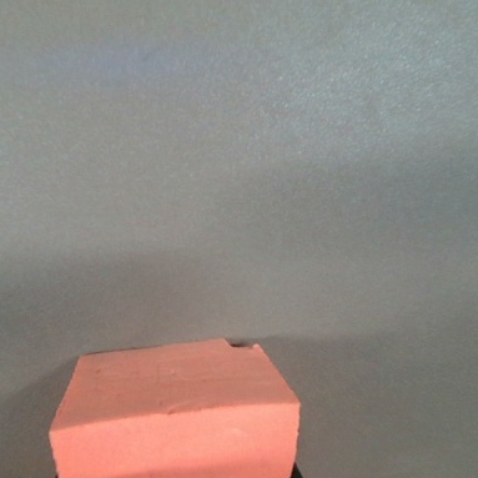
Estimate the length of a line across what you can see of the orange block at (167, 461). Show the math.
Real size ≈ 5.9 cm
Opposite edges: (55, 461), (293, 461)
Size in the image = 293 − 55 = 238 px
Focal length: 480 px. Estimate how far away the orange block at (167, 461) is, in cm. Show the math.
Depth = focal length × real size ÷ size in the image = 480 × 5.9 ÷ 238 = 11.9 cm
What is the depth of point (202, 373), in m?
0.143
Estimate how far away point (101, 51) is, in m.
0.152
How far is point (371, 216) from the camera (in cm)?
17.0
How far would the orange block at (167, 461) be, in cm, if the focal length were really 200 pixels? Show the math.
Depth = focal length × real size ÷ size in the image = 200 × 5.9 ÷ 238 = 5.0 cm
